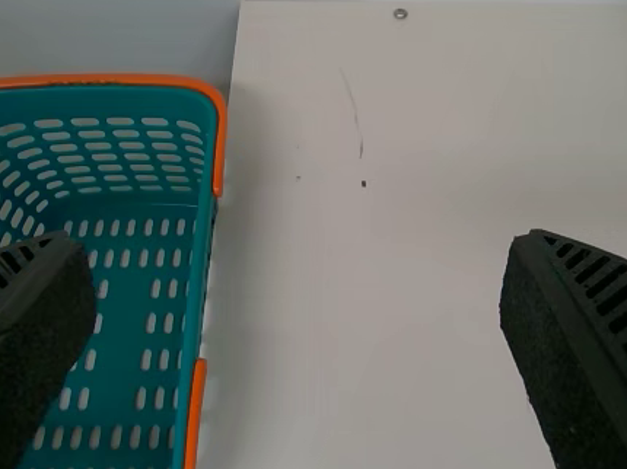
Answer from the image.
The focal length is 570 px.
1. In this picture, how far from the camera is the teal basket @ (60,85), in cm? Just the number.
50.6
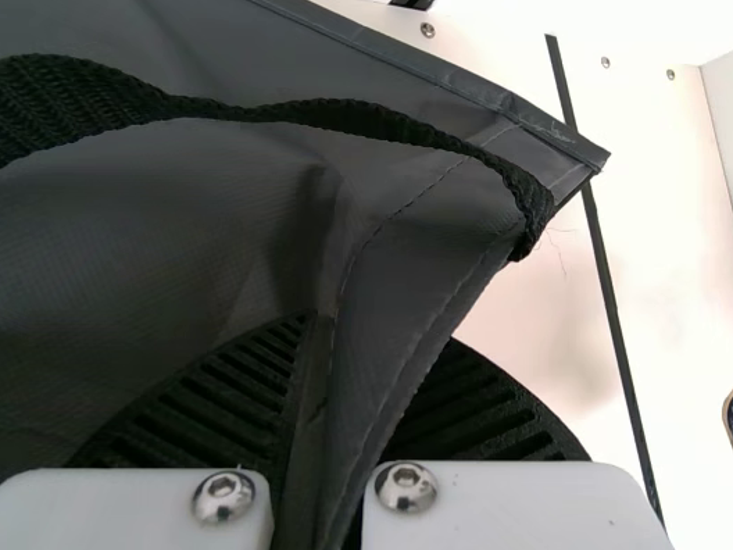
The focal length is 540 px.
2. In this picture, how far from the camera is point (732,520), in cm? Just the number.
58.1
